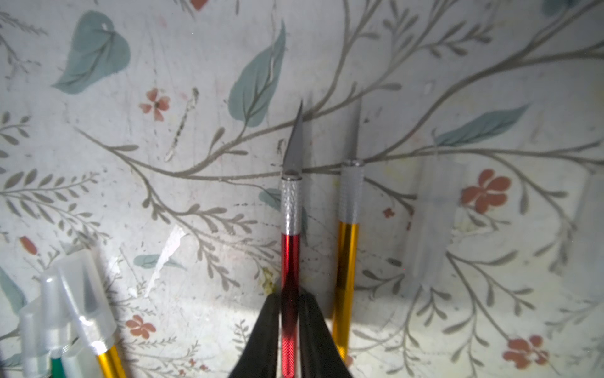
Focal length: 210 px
Prompt: Which way should a virtual pan shift the view, right or left, so that the cap at (82, 285) drifts toward the centre? Return JSON.
Response: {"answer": "left"}

Prompt: If this photo were flipped horizontally, would the cap at (82, 285) appear on the right or left side of the gripper? Return JSON.
Response: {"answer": "right"}

